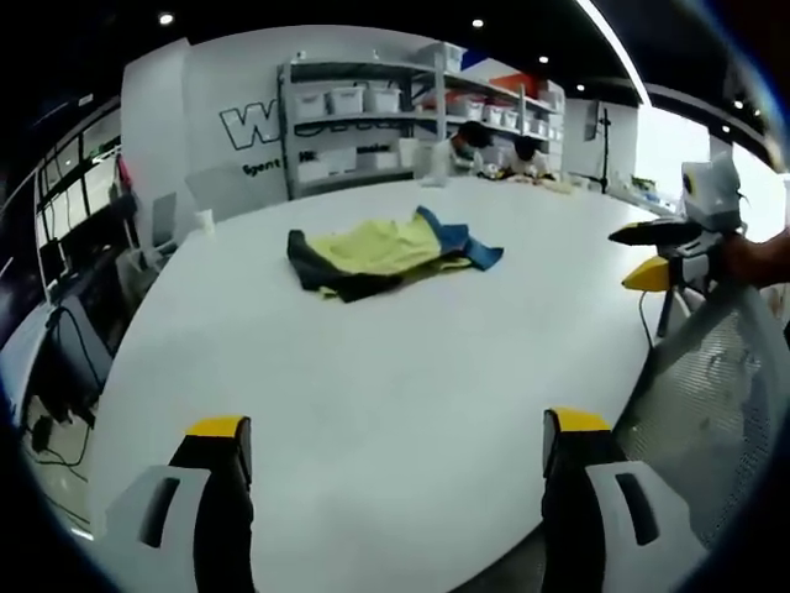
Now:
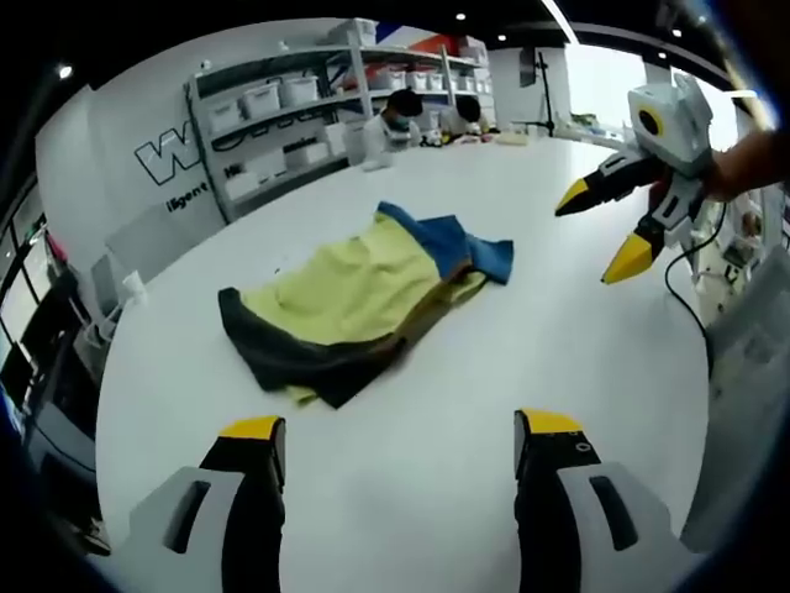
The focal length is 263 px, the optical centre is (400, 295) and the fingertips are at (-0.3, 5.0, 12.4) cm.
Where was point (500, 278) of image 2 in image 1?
[481, 266]
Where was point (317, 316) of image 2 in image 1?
[352, 258]
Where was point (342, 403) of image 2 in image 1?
[351, 301]
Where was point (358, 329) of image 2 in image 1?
[375, 268]
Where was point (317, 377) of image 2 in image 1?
[341, 282]
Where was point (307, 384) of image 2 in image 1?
[333, 288]
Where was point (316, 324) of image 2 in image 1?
[350, 262]
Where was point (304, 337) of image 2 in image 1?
[340, 267]
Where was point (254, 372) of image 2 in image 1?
[301, 279]
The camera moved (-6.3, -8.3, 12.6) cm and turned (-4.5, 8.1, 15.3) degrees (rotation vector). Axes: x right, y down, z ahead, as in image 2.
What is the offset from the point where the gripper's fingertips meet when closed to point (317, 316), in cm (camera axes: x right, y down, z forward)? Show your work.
Same point in image 1: (352, 258)
Lens distortion: small
Corrected for the turn = (352, 258) rotated by (4.5, -8.1, -15.3) degrees = (300, 255)
Disparity in y = 255 - 316 = -61 px
Pixels from centre = 255 - 295 = -40 px
Depth = (focal length × move down - pixels from centre × move ahead) / disparity = (263 × (-8.3) - (-40) × 12.6) / (-61) = (-2182.9 - (-504)) / (-61) = -1678.9 / (-61) = 27.5 cm
Right of the camera ≈ -9.0 cm
Down from the camera ≈ 2.3 cm
From the fingertips = (right, down, depth) - fingertips = (-9.0, 2.3, 27.5) - (-0.3, 5.0, 12.4) = (-8.7, -2.7, 15.1) cm
Would the fingertips close on that exact spot? no
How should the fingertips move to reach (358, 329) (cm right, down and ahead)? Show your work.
Same point in image 1: (375, 268)
Lens distortion: small
Corrected for the turn = (375, 268) rotated by (4.5, -8.1, -15.3) degrees = (327, 259)
Disparity in y = 259 - 329 = -70 px
Pixels from centre = 259 - 295 = -36 px
Depth = (focal length × move down - pixels from centre × move ahead) / disparity = (263 × (-8.3) - (-36) × 12.6) / (-70) = (-2182.9 - (-453.6)) / (-70) = -1729.3 / (-70) = 24.7 cm
Right of the camera = (x - centre x) × depth / focal length = (358 - 400) × 24.7 / 263 = -3.9 cm
Down from the camera = (y - centre y) × depth / focal length = (329 - 295) × 24.7 / 263 = 3.2 cm
From the fingertips = (right, down, depth) - fingertips = (-3.9, 3.2, 24.7) - (-0.3, 5.0, 12.4) = (-3.6, -1.8, 12.3) cm
Would the fingertips close on that exact spot? no
